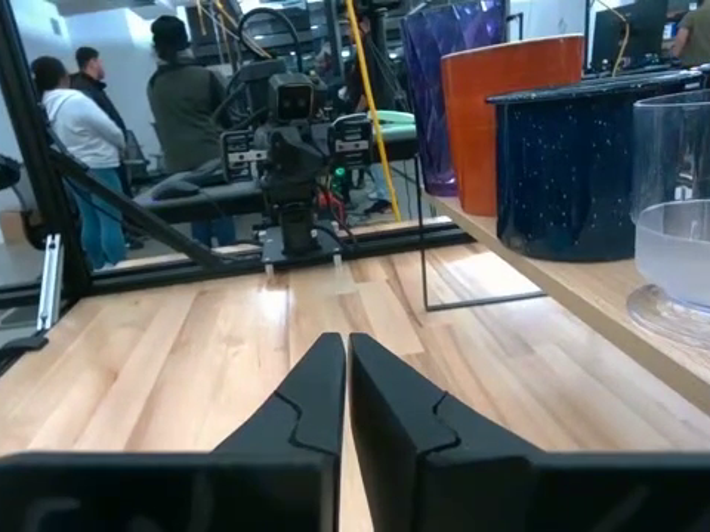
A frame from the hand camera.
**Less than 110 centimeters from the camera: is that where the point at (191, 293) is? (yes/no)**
yes

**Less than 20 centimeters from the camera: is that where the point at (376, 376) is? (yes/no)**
yes

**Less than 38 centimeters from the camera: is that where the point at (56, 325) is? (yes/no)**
no

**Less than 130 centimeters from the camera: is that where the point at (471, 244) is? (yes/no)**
yes

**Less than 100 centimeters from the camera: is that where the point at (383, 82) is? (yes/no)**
no

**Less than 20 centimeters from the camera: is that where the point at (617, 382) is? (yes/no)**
no

